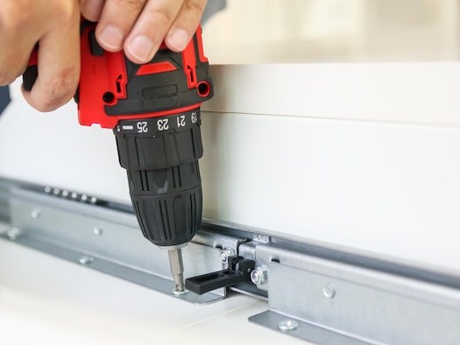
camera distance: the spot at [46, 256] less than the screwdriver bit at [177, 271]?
No.
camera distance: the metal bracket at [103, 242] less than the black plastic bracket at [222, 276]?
No.
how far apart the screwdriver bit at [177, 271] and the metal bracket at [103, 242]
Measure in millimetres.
It comes to 104mm.
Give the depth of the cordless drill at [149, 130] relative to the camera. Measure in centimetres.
About 62.9cm.
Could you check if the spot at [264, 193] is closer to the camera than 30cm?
No.
